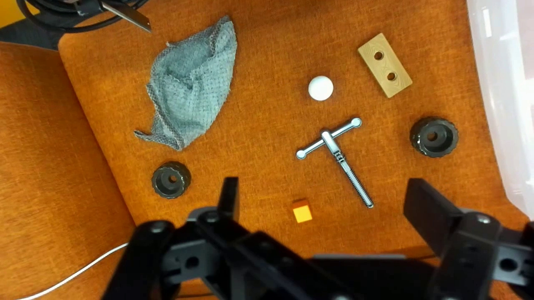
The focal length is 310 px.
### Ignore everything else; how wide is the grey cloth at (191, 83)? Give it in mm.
About 126 mm.

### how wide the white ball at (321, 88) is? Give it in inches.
1.4 in

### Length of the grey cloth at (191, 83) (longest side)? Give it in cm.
Roughly 19.2 cm at its longest.

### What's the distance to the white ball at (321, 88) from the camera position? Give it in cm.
Its depth is about 43.5 cm.

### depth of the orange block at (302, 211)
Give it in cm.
Looks like 49.6 cm.

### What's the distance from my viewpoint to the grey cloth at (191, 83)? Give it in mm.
Estimated at 465 mm.

